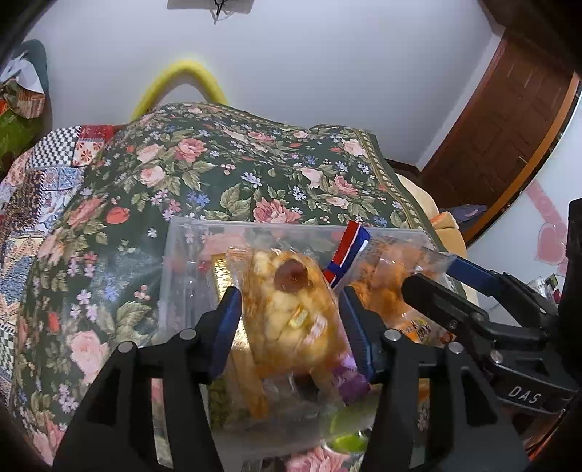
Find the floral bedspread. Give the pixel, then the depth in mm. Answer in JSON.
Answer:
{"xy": [218, 174], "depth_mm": 255}

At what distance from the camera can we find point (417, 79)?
113.8 cm

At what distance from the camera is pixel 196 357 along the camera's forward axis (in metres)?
0.07

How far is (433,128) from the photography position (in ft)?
5.19

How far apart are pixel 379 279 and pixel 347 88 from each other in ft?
4.66

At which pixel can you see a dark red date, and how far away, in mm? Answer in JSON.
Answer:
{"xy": [291, 275], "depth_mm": 125}

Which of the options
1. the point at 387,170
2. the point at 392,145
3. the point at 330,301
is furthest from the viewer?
the point at 392,145

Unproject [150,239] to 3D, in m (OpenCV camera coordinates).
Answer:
(-0.140, 0.005, 0.190)

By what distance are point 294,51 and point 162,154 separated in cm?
108.8

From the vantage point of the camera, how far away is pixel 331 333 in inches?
4.38

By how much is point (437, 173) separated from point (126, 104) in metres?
2.45

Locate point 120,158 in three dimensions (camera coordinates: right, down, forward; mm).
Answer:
(-263, -117, 254)

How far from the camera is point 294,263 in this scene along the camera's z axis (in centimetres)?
13.1

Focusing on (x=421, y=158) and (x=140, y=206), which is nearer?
(x=140, y=206)

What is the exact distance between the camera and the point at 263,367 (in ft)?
0.34

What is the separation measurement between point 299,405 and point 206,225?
0.448 feet

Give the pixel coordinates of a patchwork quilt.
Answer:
(33,203)

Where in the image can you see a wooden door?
(502, 120)

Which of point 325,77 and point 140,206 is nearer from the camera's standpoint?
point 140,206

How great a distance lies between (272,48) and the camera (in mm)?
850

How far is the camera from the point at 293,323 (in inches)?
4.13
